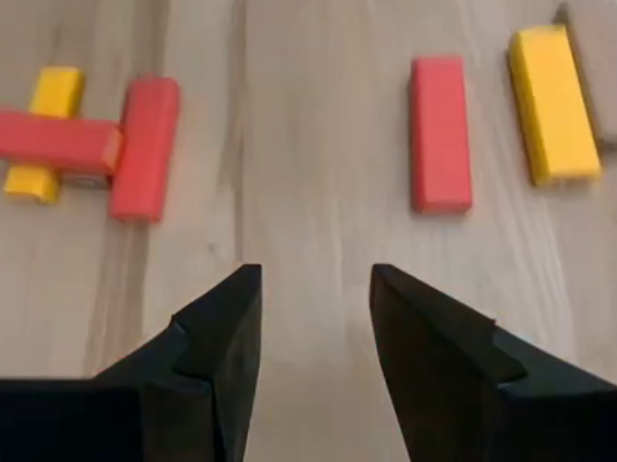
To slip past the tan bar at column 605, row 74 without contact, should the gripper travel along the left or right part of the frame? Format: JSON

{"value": "left"}

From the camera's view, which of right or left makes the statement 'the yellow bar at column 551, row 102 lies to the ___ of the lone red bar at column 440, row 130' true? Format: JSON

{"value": "right"}

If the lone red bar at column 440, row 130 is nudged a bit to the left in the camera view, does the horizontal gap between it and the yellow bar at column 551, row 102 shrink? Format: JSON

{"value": "no"}

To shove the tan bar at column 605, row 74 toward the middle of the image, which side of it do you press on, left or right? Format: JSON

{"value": "right"}

